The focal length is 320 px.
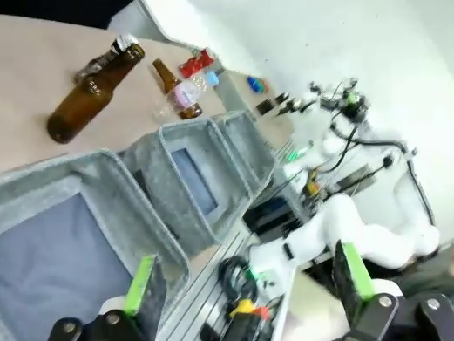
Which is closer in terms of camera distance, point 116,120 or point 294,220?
point 116,120

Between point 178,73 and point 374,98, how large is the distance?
290.5 centimetres

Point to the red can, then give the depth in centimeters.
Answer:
(194, 64), 96.0 centimeters

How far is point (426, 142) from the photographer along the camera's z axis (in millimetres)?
3084

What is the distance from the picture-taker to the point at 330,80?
3.325m

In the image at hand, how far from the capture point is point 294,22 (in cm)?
327.1

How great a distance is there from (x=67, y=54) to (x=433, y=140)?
11.964ft

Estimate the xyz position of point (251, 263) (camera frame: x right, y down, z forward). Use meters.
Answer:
(0.080, 0.309, 1.016)

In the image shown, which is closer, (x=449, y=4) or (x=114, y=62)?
(x=114, y=62)

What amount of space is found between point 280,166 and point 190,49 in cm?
107.0

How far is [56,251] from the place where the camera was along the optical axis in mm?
347

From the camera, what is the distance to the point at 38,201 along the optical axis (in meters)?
0.351

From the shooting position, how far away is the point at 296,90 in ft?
11.440

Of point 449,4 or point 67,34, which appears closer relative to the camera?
point 67,34

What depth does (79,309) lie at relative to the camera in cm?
33.1

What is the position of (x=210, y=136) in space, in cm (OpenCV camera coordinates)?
(-3.9, -8.0, 74.4)

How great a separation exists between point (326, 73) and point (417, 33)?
118.2cm

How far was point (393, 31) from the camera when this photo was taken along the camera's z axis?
9.578 feet
